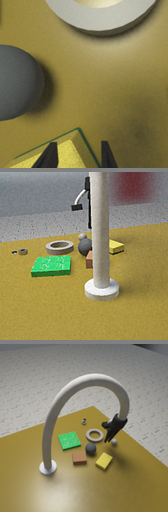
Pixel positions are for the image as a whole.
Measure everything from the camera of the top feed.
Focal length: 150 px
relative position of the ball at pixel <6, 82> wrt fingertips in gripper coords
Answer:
Left 0.056 m / up 0.026 m / forward 0.038 m
